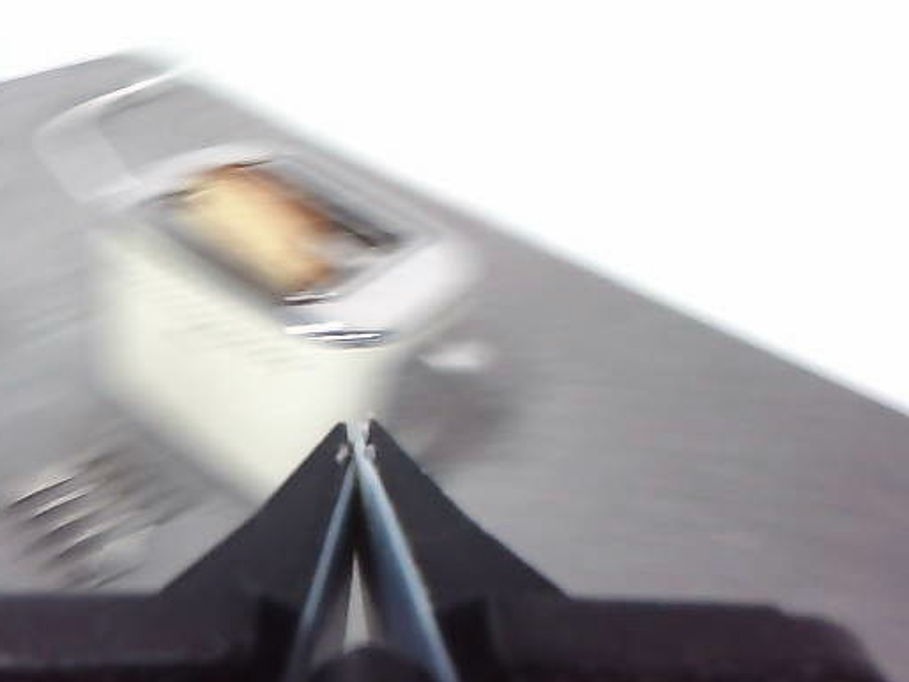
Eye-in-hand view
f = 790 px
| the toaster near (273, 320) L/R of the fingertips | Left. |
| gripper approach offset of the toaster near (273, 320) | 34 centimeters. |
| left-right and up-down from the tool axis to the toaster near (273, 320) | 5 centimeters left, 12 centimeters down. |
